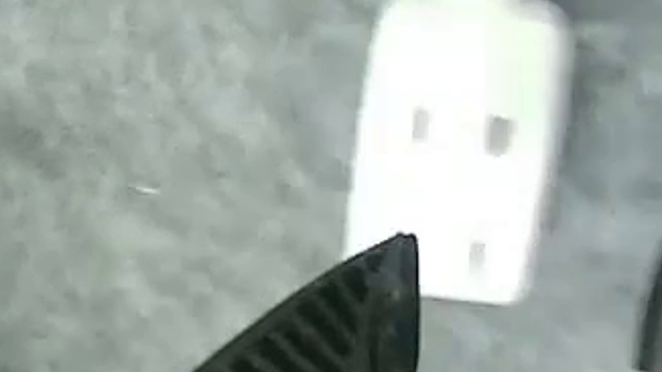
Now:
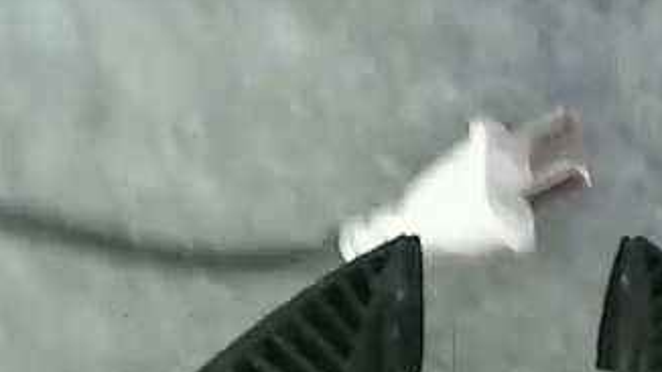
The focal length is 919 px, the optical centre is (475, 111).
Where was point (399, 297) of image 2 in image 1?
on the gripper
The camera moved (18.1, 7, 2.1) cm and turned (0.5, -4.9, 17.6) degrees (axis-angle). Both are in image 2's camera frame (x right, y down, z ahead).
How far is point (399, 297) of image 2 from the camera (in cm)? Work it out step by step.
Same point in image 1: it moves with the camera, so can't triangulate
Estimated depth ≈ 11.7 cm
